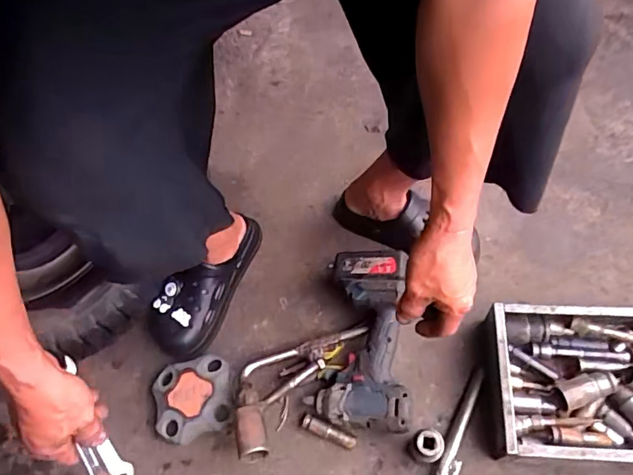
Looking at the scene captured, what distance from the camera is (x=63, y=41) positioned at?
0.40 meters

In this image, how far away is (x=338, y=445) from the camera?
0.67 metres

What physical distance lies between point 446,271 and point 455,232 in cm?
3.9

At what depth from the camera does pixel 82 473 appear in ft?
2.30

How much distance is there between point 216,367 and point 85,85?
0.45m

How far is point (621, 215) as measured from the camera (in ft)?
2.72

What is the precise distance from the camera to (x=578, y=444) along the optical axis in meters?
0.60

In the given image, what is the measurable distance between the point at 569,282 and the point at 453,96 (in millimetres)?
539

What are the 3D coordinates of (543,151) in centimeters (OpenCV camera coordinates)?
(24.7, -9.3, 52.4)

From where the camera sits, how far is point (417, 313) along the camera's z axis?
18.79 inches

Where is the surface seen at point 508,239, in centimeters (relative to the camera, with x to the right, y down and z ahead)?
(32.4, 0.3, 81.3)

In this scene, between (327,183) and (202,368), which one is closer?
(202,368)

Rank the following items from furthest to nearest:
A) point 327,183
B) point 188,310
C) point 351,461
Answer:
point 327,183 > point 188,310 > point 351,461

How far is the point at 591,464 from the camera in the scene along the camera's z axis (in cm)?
63.5

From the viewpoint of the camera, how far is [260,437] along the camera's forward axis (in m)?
0.62

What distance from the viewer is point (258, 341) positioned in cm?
76.4

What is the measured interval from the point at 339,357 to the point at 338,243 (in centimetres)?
20.0

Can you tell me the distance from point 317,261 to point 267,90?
0.41 meters

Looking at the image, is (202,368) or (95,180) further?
(202,368)

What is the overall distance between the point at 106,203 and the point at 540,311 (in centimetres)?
56.1

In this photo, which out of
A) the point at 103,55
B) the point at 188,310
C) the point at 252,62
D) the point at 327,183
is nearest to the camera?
the point at 103,55

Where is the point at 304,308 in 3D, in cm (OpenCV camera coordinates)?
(-1.9, 11.4, 78.6)

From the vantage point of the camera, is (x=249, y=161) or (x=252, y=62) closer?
(x=249, y=161)
